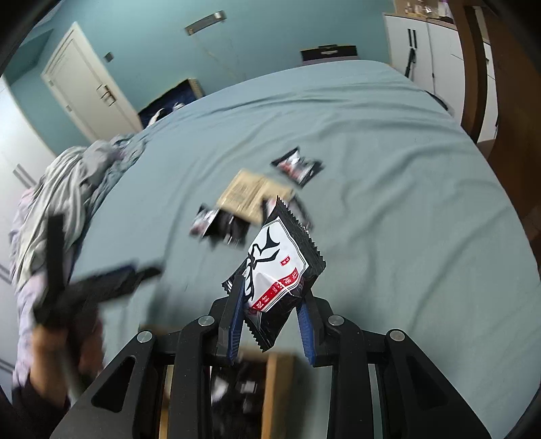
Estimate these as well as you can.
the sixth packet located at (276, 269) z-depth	3.9 in.
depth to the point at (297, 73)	23.9 in.
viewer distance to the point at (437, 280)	7.2 in.
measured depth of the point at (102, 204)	23.0 in.
